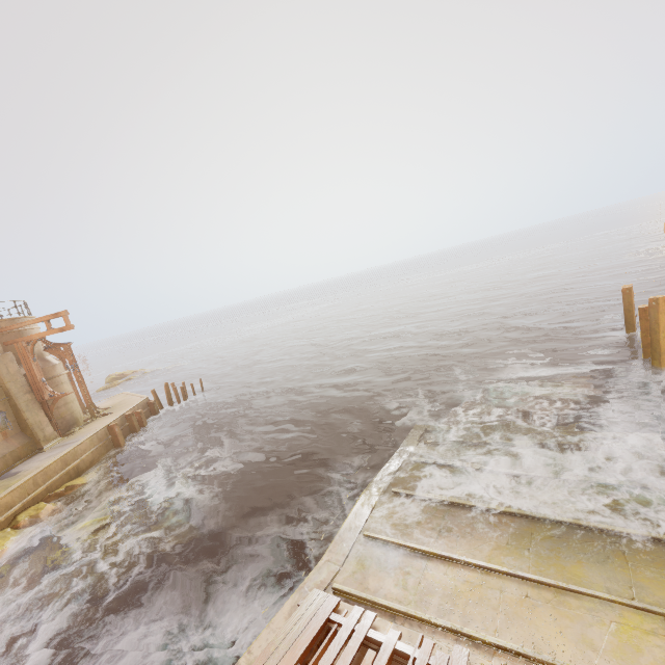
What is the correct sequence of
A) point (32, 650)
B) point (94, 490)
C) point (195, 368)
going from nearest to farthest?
point (32, 650) → point (94, 490) → point (195, 368)

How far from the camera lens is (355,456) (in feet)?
44.4

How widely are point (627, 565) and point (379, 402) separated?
41.1 feet

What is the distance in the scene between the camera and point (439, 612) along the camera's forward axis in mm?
5879

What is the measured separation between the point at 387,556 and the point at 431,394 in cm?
1102

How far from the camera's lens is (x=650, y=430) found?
10.6 m

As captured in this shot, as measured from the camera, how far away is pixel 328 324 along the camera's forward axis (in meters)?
53.2

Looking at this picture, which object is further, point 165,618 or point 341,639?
point 165,618

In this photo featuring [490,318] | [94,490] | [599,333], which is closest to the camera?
[94,490]

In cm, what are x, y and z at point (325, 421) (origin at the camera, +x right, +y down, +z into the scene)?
(-36, 471, 1762)

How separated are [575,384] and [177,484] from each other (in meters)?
17.2

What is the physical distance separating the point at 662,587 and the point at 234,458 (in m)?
14.9

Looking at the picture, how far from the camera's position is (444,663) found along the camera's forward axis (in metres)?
4.94

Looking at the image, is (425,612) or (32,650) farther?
(32,650)

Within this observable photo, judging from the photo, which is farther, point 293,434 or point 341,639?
point 293,434

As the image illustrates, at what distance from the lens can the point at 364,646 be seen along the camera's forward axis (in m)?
5.58

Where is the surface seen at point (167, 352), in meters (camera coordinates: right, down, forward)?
(-37.86, 4.66, 76.44)

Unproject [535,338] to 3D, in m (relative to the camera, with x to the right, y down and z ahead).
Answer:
(13.35, 0.38, 21.86)

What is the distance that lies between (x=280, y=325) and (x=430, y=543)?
6511cm

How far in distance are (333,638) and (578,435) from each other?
884 centimetres

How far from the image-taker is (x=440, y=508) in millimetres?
8461

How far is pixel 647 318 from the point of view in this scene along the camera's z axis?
43.3 feet

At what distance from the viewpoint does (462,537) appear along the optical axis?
741 cm
